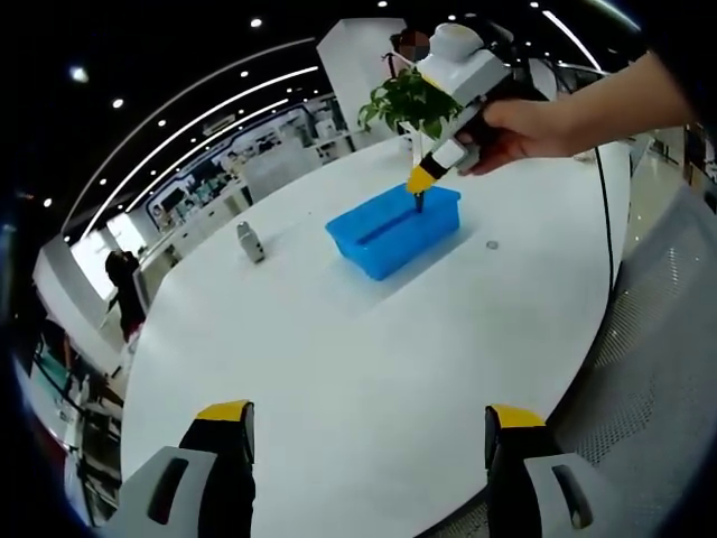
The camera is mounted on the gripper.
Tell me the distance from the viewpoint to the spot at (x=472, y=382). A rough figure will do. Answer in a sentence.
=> The camera is 17 cm from the spot at (x=472, y=382).
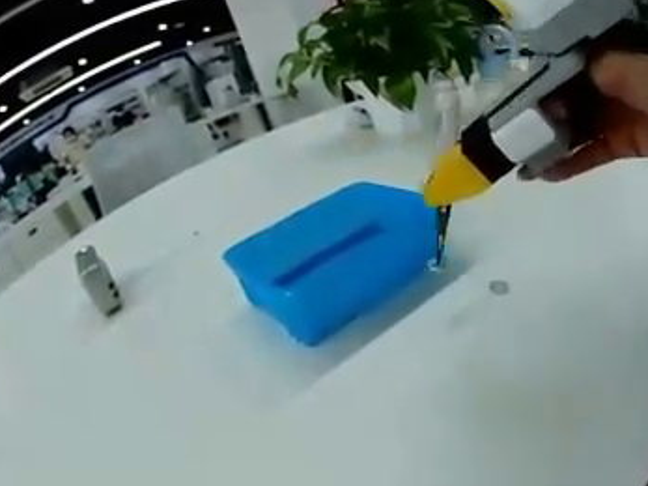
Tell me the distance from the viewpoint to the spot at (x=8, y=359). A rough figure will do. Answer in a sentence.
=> The camera is 44 cm from the spot at (x=8, y=359).
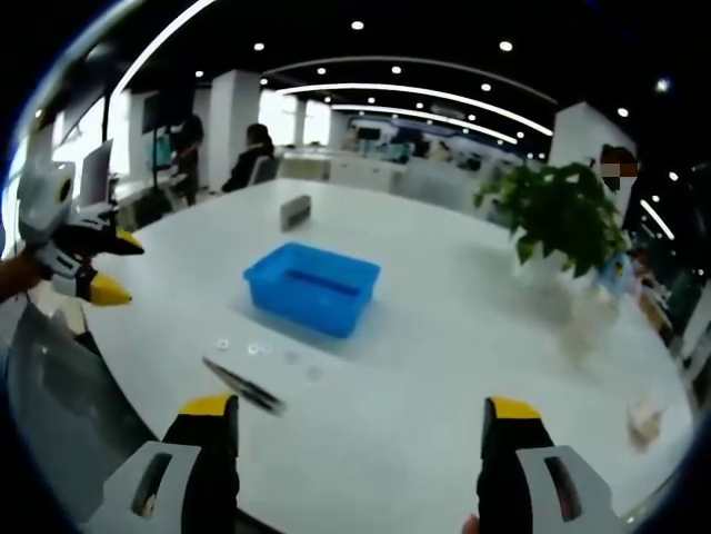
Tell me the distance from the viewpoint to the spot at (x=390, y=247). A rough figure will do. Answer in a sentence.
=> The camera is 55 cm from the spot at (x=390, y=247).
